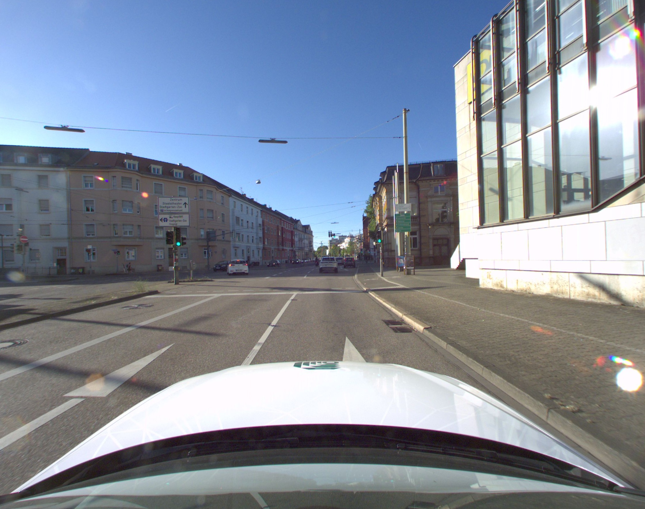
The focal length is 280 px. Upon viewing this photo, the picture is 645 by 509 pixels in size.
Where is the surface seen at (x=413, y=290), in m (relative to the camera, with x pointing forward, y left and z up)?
(10.90, -3.53, -1.41)

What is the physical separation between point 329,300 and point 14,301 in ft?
42.7

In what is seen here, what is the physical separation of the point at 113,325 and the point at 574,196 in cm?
2091

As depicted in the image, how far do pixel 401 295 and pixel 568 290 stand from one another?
456 centimetres

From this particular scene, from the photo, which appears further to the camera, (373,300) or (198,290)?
(198,290)

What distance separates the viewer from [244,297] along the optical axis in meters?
10.3

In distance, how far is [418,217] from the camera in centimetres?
3307

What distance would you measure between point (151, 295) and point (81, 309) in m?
3.04

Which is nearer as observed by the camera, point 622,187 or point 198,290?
point 622,187

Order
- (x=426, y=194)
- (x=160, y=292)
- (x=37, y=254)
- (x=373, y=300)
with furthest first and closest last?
(x=37, y=254) → (x=426, y=194) → (x=160, y=292) → (x=373, y=300)

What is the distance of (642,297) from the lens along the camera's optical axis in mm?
6536

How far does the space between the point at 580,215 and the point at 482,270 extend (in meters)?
3.68

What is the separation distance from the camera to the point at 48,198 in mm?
36283

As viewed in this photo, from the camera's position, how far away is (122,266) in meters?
38.7

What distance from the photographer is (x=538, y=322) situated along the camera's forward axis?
5.61 m

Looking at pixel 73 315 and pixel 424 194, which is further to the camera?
pixel 424 194

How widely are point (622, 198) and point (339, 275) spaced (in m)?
16.3

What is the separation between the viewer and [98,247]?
37.6 m

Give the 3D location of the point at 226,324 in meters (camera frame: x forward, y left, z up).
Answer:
(6.23, 2.22, -1.58)

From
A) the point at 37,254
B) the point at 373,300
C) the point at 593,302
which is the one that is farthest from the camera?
the point at 37,254

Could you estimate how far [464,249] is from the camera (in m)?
15.0

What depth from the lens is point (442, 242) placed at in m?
32.7

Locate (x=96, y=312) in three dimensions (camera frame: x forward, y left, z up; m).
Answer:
(7.71, 6.55, -1.65)
